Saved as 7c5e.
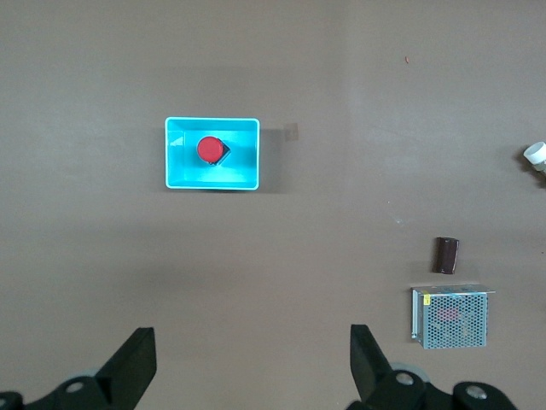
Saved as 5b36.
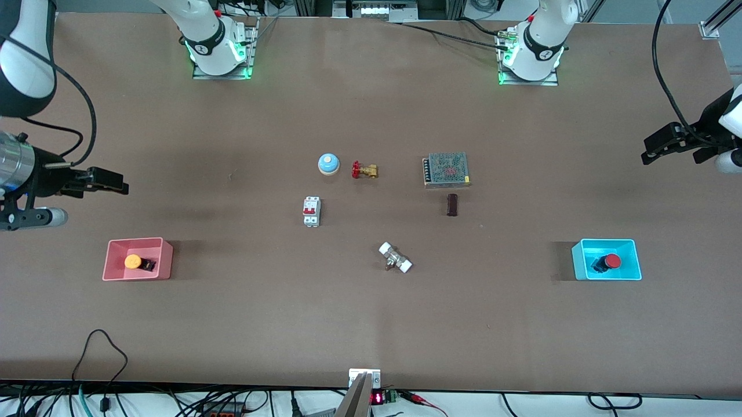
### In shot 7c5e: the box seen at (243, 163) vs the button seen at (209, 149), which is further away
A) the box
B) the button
A)

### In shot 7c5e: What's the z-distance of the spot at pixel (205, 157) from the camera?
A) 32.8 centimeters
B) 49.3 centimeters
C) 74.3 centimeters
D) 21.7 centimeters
B)

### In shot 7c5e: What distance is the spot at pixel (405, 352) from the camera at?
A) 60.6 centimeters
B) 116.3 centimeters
A)

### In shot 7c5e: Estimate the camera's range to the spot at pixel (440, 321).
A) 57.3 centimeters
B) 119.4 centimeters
A)

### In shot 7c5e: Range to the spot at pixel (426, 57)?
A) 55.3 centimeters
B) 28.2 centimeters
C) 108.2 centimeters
A)

